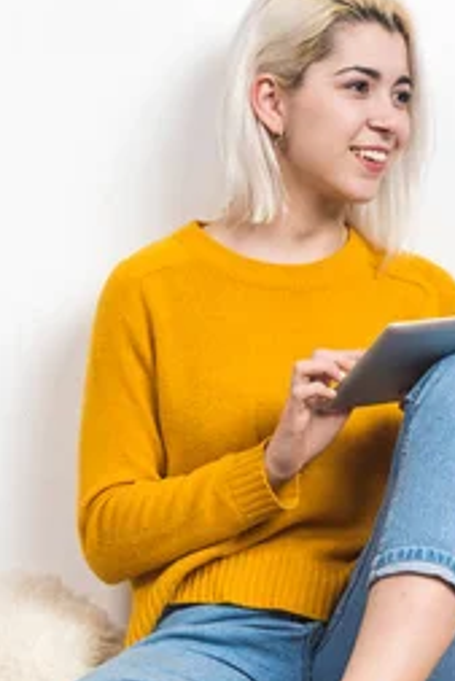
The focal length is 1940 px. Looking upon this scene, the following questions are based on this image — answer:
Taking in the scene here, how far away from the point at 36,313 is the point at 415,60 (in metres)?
0.56

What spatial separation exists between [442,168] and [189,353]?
19.2 inches

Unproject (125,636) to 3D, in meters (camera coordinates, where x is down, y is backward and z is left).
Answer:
(0.33, -2.20, 0.12)

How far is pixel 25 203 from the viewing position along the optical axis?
2.35m

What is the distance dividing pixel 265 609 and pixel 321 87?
0.57m

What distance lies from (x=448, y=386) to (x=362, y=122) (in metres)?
0.40

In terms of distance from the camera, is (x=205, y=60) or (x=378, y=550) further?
(x=205, y=60)

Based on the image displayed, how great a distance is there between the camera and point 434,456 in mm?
1775

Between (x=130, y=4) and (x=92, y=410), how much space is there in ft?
1.77

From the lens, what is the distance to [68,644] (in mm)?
2139

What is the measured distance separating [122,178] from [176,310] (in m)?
0.31

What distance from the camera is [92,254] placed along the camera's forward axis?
2358 mm

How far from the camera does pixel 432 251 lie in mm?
2399

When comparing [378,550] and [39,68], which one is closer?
[378,550]

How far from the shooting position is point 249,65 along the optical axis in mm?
2146

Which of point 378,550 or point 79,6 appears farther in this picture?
point 79,6

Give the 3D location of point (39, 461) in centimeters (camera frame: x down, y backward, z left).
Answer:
(15, -237, 23)

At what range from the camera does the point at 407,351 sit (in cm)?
178

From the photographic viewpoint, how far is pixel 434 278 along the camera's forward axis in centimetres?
223

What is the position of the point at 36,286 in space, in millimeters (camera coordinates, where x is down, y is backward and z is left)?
(-65, -2357, 231)

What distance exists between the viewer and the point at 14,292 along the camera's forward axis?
7.73ft
